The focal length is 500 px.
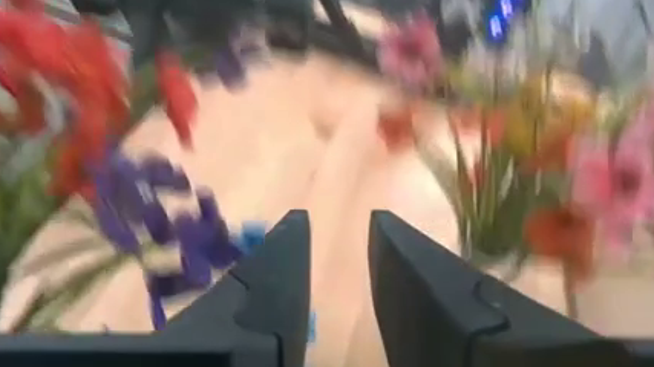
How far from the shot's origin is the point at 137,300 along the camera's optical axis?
0.467 m

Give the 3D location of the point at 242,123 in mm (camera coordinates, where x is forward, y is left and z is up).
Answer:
(668, 116, 83)

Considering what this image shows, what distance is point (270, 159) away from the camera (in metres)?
0.634

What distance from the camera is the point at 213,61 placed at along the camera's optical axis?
332 millimetres

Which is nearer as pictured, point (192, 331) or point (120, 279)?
point (192, 331)

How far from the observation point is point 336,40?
82.4 cm

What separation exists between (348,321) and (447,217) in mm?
209

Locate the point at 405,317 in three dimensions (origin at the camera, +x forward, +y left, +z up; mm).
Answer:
(86, -13, -22)

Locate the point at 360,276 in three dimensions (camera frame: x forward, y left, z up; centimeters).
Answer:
(55.3, -3.5, -10.0)

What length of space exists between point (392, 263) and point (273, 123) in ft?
1.990

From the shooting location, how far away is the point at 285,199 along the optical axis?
23.54 inches

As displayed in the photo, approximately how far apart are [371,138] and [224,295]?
65.3 centimetres

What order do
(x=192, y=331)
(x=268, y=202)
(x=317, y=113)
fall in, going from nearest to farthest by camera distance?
(x=192, y=331) < (x=268, y=202) < (x=317, y=113)

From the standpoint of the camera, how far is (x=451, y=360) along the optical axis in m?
0.069

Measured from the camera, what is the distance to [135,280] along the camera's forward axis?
0.479 metres

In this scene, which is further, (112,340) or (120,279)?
(120,279)

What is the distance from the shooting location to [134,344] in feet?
0.112

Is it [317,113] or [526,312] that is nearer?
[526,312]

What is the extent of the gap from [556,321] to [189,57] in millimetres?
307

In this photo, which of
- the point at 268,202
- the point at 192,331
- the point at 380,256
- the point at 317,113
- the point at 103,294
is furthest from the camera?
the point at 317,113

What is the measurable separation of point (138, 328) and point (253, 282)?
0.430 m

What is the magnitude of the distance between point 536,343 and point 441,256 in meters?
0.026

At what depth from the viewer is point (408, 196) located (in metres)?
0.652
